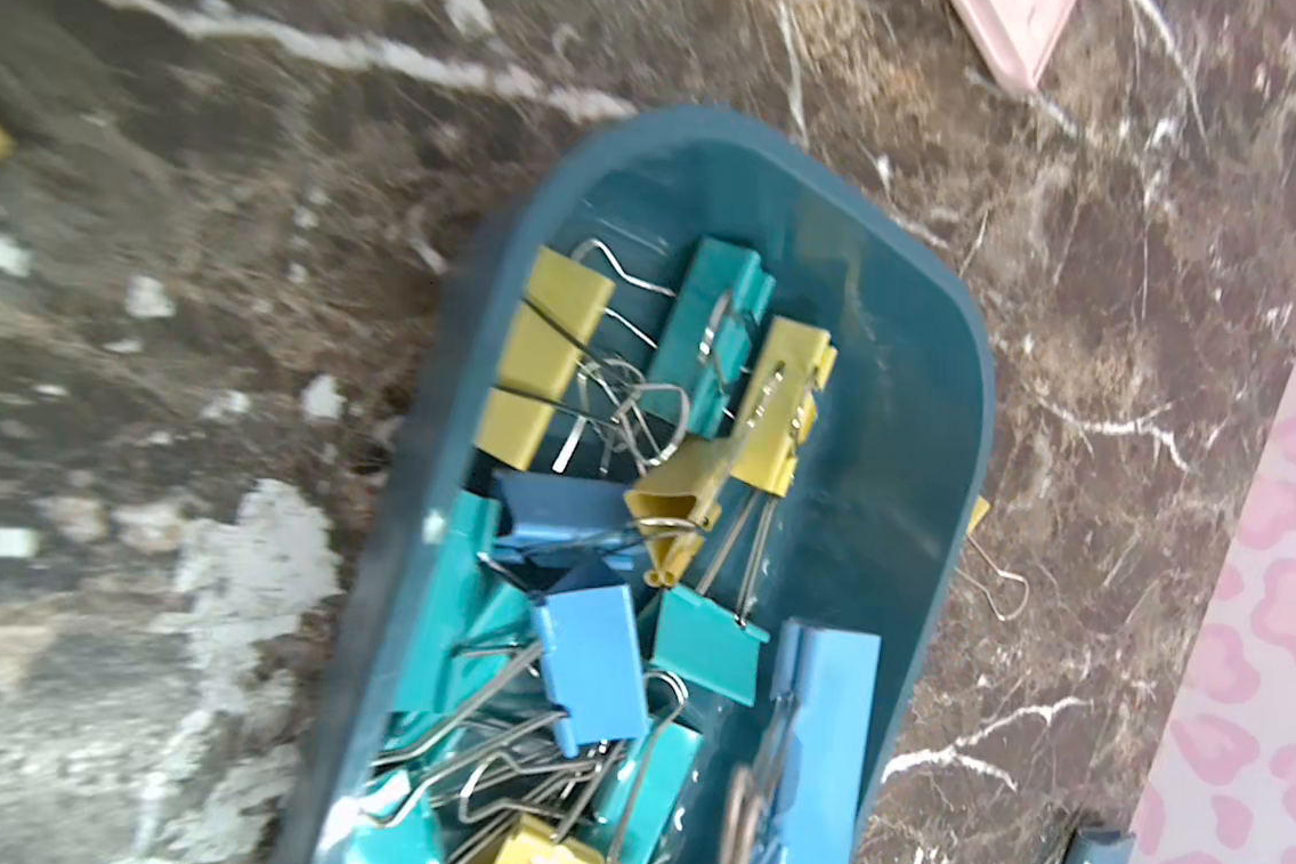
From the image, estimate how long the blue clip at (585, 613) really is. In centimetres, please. Approximately 5.1 cm.
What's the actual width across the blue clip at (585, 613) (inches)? Approximately 1.1 in.
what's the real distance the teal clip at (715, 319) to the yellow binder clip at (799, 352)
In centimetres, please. Approximately 3.6 cm.
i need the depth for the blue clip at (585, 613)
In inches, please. Approximately 8.3 in.
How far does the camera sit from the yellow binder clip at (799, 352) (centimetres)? Approximately 24.4 cm.
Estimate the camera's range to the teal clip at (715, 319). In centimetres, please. Approximately 22.0 cm.
